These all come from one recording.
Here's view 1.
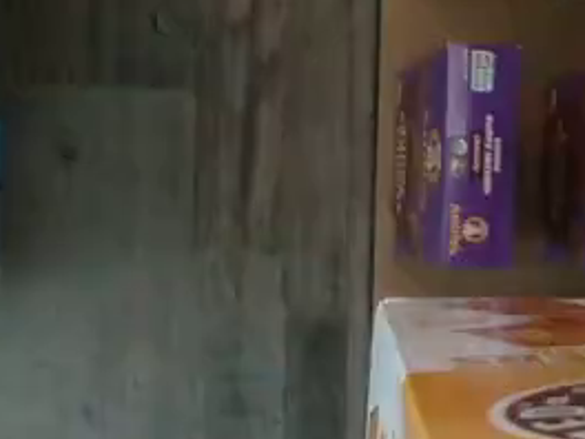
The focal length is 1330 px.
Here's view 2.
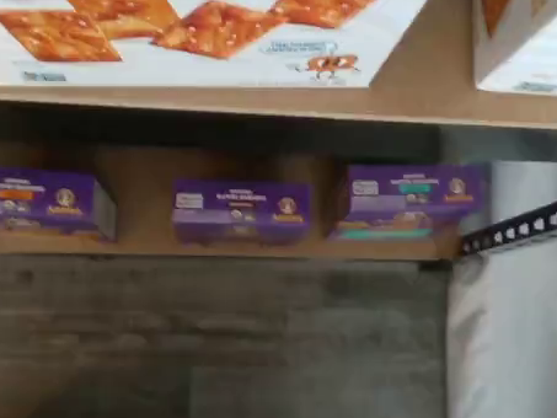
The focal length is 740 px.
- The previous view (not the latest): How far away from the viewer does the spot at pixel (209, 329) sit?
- ~42.3 inches.
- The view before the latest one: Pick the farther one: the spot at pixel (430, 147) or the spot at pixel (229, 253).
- The spot at pixel (229, 253).
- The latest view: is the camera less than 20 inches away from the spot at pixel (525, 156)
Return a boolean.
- True
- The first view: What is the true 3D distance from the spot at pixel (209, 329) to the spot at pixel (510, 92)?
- ~14.5 inches.
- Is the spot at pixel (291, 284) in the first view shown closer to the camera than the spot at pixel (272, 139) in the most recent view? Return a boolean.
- False
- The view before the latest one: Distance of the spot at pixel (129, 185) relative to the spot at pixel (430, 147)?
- ~12.0 inches.
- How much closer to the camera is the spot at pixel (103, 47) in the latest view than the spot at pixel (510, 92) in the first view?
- 22.5 inches.
